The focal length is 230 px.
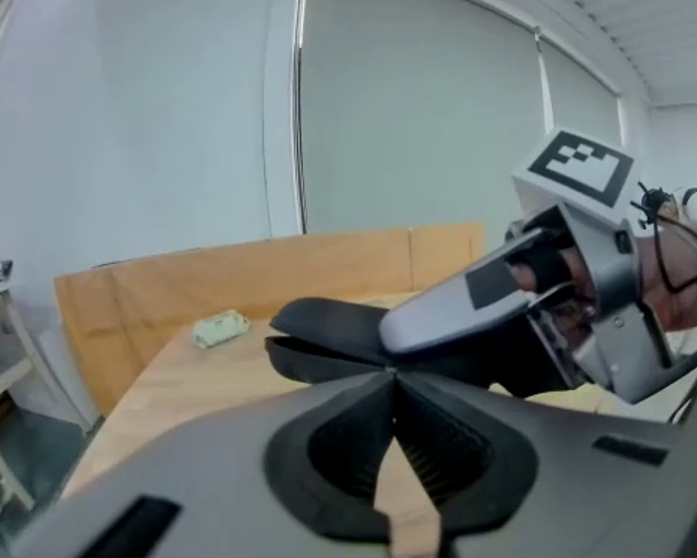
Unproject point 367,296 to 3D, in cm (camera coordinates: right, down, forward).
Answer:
(7.5, 6.8, 87.8)

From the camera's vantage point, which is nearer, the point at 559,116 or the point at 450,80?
the point at 450,80

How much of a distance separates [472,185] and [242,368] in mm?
1290

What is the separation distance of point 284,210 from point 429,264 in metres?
0.619

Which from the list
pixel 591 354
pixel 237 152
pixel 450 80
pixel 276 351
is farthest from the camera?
pixel 450 80

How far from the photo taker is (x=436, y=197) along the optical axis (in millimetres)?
1026

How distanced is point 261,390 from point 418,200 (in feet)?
3.241

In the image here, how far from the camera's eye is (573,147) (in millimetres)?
80

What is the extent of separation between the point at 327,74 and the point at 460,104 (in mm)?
724

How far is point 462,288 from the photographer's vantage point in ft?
0.328

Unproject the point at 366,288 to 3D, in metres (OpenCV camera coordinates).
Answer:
(0.068, 0.038, 0.872)

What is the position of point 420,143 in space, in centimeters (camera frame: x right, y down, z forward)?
(33.4, -66.8, 94.7)

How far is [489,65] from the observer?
86.1cm

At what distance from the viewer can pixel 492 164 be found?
1026 millimetres

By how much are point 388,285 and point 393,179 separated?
0.503 m

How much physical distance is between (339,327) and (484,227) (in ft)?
3.593

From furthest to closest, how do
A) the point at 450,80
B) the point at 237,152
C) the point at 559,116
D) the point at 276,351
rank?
1. the point at 559,116
2. the point at 450,80
3. the point at 237,152
4. the point at 276,351

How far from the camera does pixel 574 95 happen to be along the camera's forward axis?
959 mm

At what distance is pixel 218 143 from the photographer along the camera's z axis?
701 mm

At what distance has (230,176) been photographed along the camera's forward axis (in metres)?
0.738

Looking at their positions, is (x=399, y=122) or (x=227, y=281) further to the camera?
(x=399, y=122)

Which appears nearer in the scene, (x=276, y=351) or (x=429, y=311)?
(x=429, y=311)

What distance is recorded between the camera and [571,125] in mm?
1024
